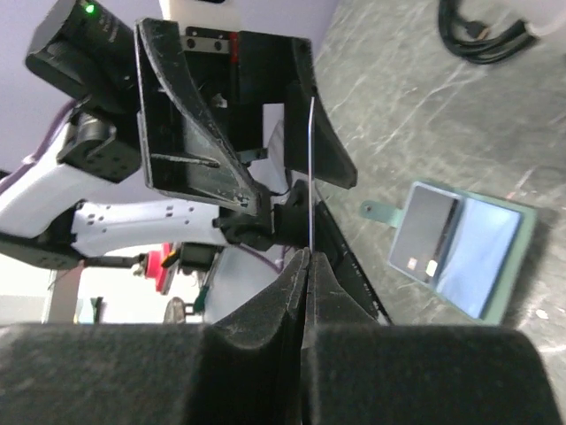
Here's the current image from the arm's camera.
Comparing the spot at pixel (427, 110) and the spot at pixel (194, 204), the more distant object is the spot at pixel (194, 204).
The camera is separated from the spot at pixel (120, 142) by 0.338 m.
The camera is separated from the spot at pixel (324, 183) by 0.602 m.
From the spot at pixel (120, 142) to the spot at pixel (427, 110) it is 0.314 m.
Of the pair the spot at pixel (362, 74) and the spot at pixel (323, 130), the one farther out is the spot at pixel (362, 74).
The range from the camera to the spot at pixel (385, 291) is 0.433 m.
